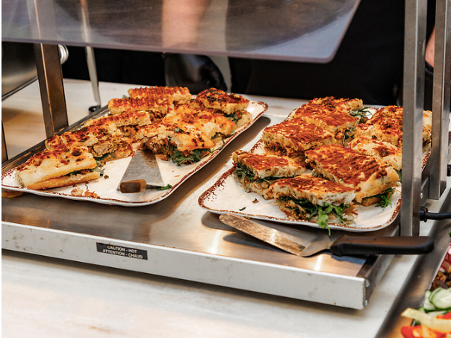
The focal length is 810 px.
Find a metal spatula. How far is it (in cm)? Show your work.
Location: (325, 243)
Edges: (219, 218), (429, 251)
Size in the image = sqrt((429 - 219)^2 + (251 - 218)^2) = 213 px
Physical size ≈ 28.9 cm
Depth = focal length * physical size / size in the image = 810 * 28.9 / 213 = 109.9 cm
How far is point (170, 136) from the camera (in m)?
1.36
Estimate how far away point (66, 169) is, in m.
1.27
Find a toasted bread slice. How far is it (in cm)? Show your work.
Location: (353, 170)
Edges: (305, 152), (394, 186)
Size in the image = sqrt((394 - 305)^2 + (186 - 152)^2) = 95 px
Physical size ≈ 14.1 cm
Depth = focal length * physical size / size in the image = 810 * 14.1 / 95 = 120.2 cm
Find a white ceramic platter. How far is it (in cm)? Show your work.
Location: (268, 209)
Edges: (201, 195), (396, 216)
Size in the image = sqrt((396 - 201)^2 + (216 - 195)^2) = 196 px
Physical size ≈ 29.3 cm
Depth = focal length * physical size / size in the image = 810 * 29.3 / 196 = 121.1 cm
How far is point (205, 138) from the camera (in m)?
1.38
